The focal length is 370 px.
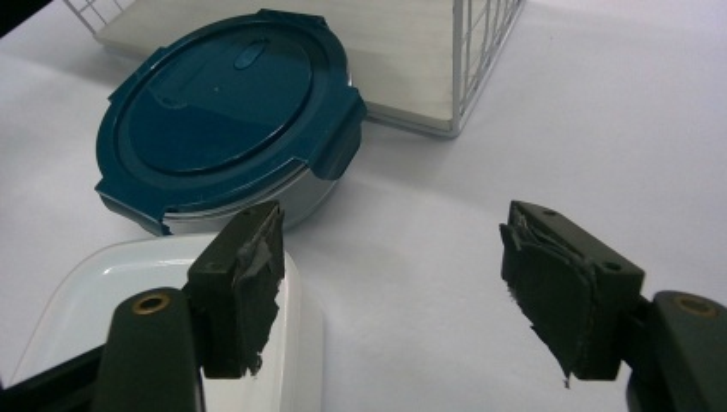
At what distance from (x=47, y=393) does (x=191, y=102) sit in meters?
0.180

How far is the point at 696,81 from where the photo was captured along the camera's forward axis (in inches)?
9.19

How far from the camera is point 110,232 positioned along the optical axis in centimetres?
26.3

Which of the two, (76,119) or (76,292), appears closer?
(76,292)

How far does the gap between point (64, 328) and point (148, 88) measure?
138 mm

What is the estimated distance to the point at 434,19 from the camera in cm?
29.0

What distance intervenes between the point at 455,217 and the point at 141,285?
16.6 centimetres

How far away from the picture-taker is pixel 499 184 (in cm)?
22.4

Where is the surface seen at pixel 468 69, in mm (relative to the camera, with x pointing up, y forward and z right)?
(87, 237, 68)

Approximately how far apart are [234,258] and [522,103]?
235mm

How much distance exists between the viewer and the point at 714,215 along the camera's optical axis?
0.192 meters

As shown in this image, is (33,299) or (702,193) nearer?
(702,193)

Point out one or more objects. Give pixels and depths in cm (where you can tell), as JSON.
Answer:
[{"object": "basket", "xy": [479, 52], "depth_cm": 26.2}, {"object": "clear square lidded container", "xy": [227, 109]}]

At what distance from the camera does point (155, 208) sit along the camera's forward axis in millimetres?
179

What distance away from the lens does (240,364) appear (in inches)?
2.84

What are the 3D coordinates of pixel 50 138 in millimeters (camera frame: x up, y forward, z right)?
(61, 333, -281)

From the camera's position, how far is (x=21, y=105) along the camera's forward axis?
14.53 inches

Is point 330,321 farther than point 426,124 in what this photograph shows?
No
